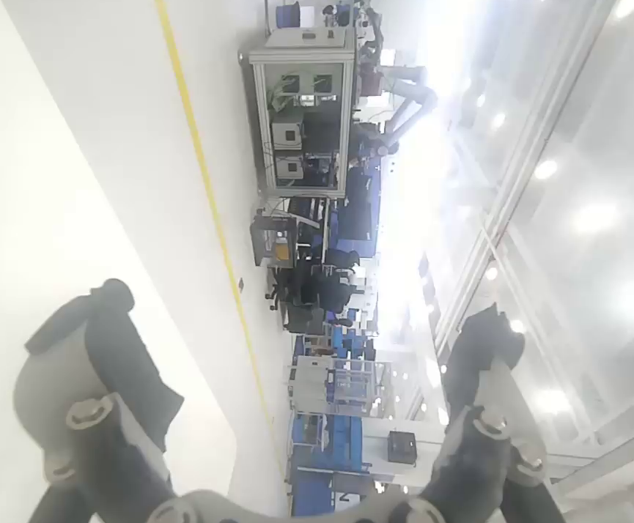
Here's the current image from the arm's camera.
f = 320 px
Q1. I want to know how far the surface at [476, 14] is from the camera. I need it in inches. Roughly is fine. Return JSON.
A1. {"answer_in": 208}

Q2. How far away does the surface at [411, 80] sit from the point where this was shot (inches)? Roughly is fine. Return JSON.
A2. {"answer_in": 134}

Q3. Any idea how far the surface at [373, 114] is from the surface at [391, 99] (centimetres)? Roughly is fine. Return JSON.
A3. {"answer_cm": 30}

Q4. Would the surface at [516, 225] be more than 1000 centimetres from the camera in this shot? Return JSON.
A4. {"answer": false}

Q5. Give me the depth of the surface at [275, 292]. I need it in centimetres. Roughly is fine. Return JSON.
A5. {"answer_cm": 414}

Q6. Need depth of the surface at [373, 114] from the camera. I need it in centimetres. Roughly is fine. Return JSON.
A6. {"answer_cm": 403}

